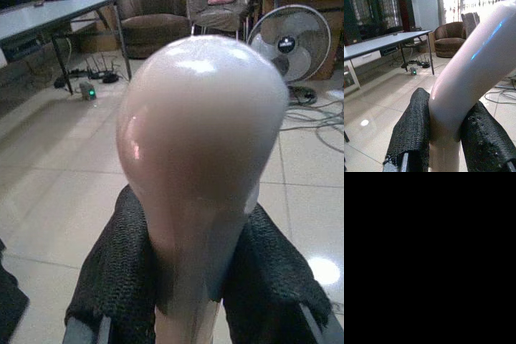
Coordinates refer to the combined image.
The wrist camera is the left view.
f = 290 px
Depth estimate for pixel (x=182, y=259), please. Answer in a sentence.
I'd estimate 62 mm.
Between pixel (x=132, y=233) and pixel (x=182, y=259), what's the distance? Answer in a sentence.
I'd say 13 mm.
What's the camera's distance to pixel (x=236, y=121)? Answer in a sentence.
I'd say 62 mm.
For this photo, is pixel (x=173, y=264) or pixel (x=19, y=284) closer to the camera? Tell me briefly.
Pixel (x=173, y=264), I think.
Pixel (x=187, y=119) or pixel (x=18, y=327), farther from camera? Tell me briefly.
Probably pixel (x=18, y=327).
